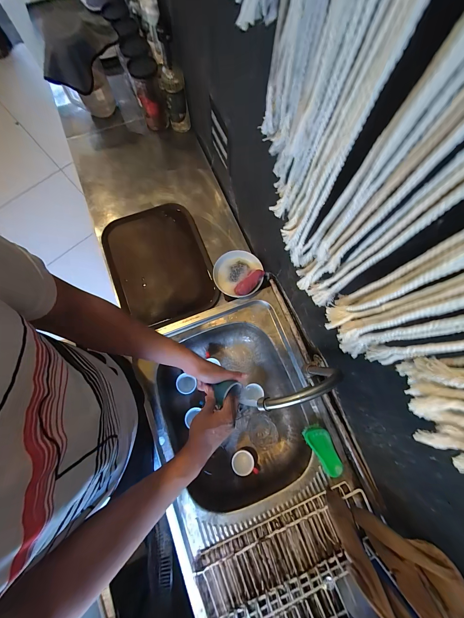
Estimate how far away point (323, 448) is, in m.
0.599
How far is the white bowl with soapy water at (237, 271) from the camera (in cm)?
72.8
